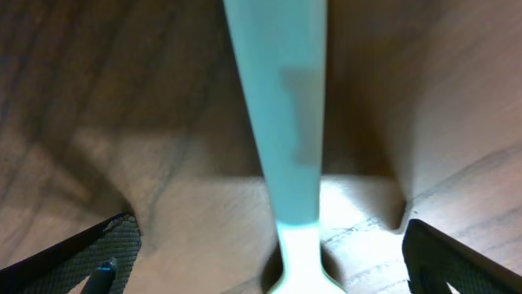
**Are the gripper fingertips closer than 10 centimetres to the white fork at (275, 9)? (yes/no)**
yes

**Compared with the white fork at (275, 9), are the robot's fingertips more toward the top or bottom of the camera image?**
bottom

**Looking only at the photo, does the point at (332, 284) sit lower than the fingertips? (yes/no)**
yes

